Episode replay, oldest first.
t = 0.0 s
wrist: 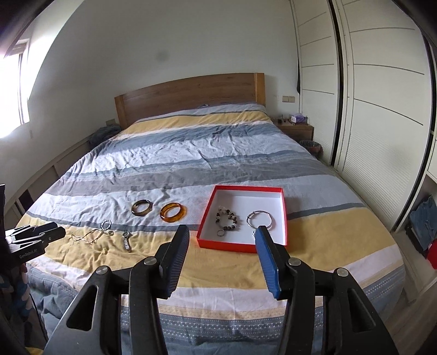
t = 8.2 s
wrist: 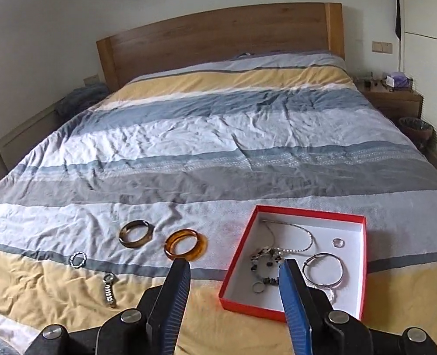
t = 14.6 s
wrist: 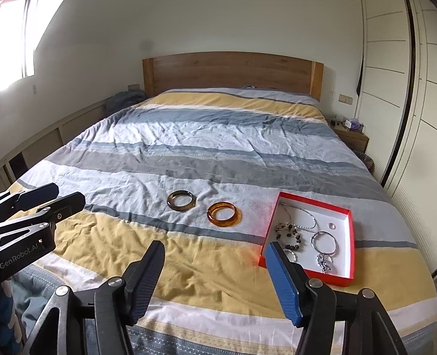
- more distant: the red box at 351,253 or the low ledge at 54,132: the low ledge
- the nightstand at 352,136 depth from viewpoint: 147.9 centimeters
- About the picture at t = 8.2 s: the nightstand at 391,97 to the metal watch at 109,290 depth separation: 100.8 centimeters
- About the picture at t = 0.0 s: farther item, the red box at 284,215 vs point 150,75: point 150,75
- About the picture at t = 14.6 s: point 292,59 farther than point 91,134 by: 52.3 centimeters
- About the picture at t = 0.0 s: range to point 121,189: 62.0 centimeters
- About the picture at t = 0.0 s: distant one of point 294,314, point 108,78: point 108,78
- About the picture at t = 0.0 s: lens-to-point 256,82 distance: 164.1 centimeters
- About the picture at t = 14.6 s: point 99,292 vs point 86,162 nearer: point 99,292
